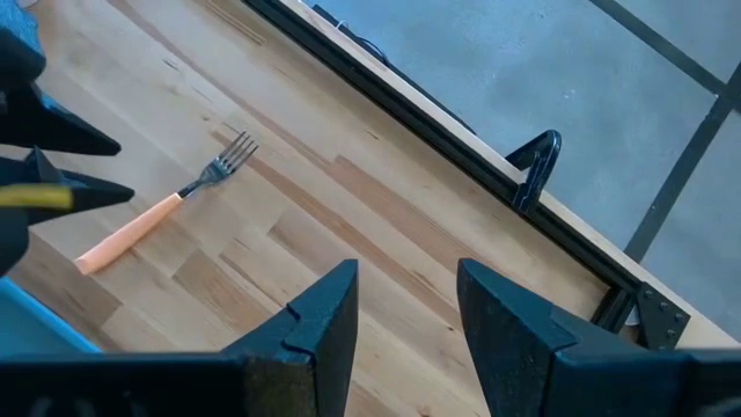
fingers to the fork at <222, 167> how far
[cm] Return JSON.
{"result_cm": 33.6}
